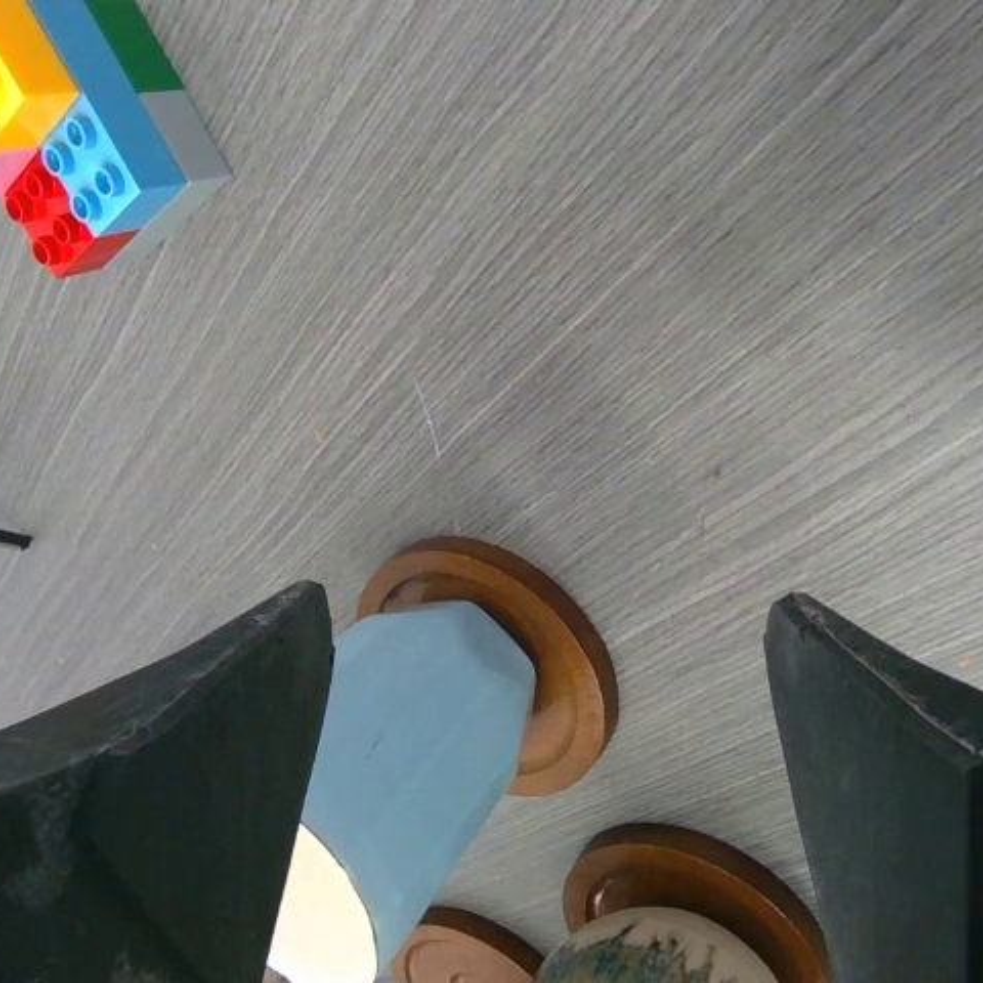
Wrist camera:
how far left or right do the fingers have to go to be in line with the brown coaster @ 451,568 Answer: 3.7 cm to the left
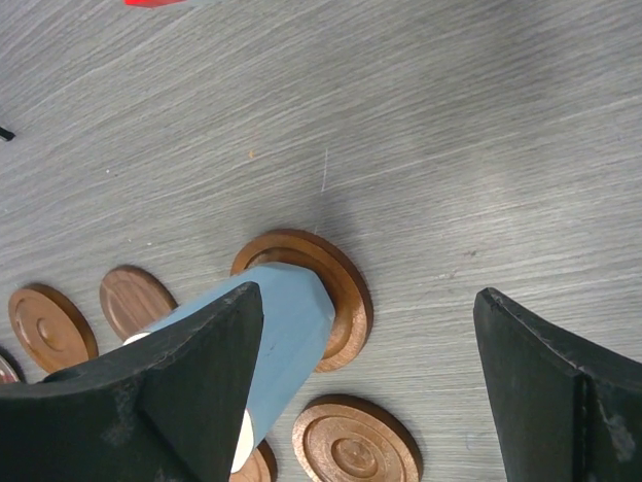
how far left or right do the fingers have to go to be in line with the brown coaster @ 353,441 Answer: 1.5 cm to the left
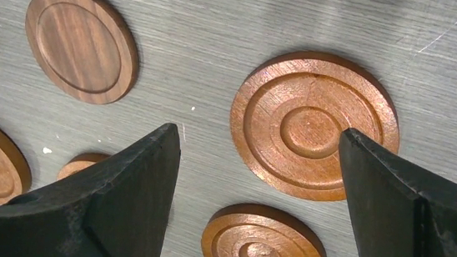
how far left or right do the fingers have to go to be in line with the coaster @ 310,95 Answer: 3.1 cm to the right
